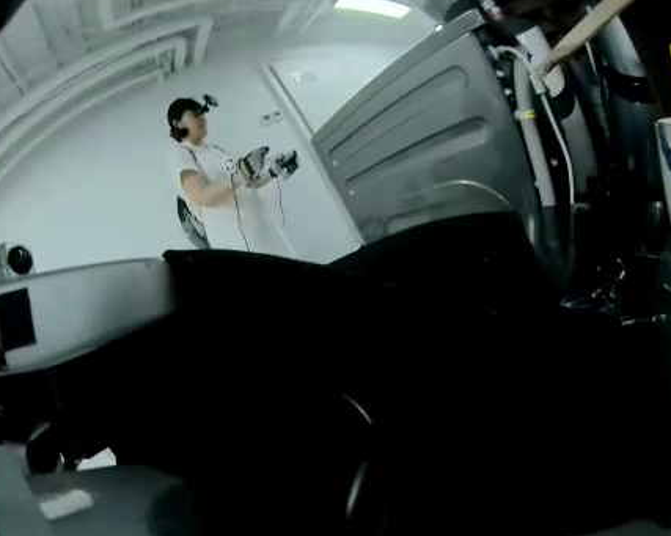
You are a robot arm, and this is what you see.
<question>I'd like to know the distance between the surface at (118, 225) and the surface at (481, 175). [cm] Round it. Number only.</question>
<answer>194</answer>
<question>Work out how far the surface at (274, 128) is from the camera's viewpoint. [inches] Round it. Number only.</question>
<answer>76</answer>
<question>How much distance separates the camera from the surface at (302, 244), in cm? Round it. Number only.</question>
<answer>201</answer>
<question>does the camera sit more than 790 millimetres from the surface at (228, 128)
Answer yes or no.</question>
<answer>Yes.</answer>
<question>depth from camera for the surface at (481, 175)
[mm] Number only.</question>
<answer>410</answer>
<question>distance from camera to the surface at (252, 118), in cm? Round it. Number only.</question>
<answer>183</answer>
